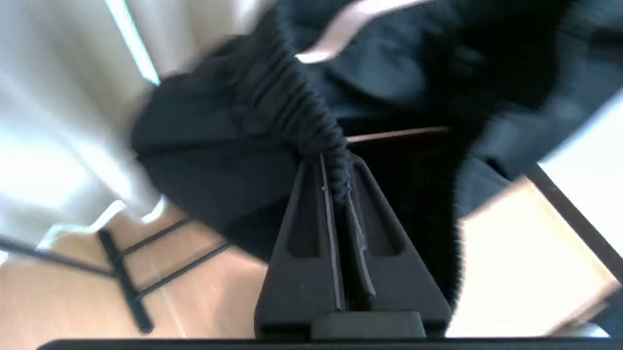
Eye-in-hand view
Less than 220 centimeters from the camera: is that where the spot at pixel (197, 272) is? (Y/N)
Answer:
Y
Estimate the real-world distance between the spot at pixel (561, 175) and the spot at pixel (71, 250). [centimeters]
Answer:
~197.3 centimeters
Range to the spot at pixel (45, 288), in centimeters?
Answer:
The camera is 105.5 centimeters from the spot at pixel (45, 288).
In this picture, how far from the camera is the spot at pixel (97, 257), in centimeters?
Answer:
Looks like 111.1 centimeters.
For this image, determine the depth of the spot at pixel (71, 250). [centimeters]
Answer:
111.0 centimeters from the camera.
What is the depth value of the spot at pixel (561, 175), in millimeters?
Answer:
Estimated at 1359 millimeters.
